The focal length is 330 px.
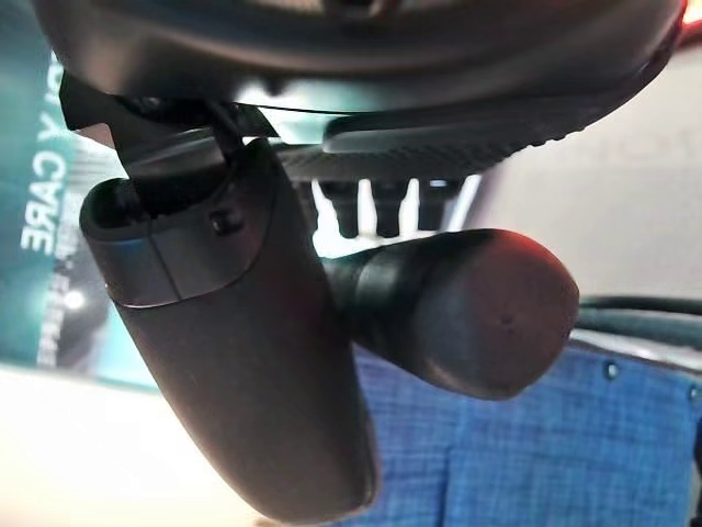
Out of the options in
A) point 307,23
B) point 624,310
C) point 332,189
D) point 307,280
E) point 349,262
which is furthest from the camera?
point 624,310

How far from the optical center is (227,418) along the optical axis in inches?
2.61

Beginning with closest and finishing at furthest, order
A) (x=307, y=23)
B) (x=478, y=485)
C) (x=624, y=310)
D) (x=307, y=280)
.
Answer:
1. (x=307, y=23)
2. (x=307, y=280)
3. (x=478, y=485)
4. (x=624, y=310)

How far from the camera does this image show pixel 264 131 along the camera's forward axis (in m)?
0.063

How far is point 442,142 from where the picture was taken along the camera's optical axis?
2.58 inches

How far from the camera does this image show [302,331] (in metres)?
0.064

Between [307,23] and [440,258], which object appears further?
[440,258]

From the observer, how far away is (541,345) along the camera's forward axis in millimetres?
63

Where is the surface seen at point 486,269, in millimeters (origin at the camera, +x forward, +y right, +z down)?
(61, 25, -1)

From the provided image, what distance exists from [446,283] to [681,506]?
455mm

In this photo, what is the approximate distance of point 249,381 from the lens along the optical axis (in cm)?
6.3

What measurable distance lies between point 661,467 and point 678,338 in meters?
0.127

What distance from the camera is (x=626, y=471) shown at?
29.4 cm

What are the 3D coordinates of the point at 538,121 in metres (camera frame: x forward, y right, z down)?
(0.060, 0.034, -0.028)

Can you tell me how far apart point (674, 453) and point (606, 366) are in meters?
0.125

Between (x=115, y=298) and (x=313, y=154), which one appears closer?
(x=115, y=298)

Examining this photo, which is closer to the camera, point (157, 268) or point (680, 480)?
point (157, 268)

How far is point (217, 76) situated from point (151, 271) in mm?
31

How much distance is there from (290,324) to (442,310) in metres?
0.029

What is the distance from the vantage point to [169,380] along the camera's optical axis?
63mm

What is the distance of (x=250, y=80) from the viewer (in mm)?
48

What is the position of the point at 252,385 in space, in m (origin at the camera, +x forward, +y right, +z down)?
(0.064, -0.019, 0.021)

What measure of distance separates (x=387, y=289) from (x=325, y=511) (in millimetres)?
56
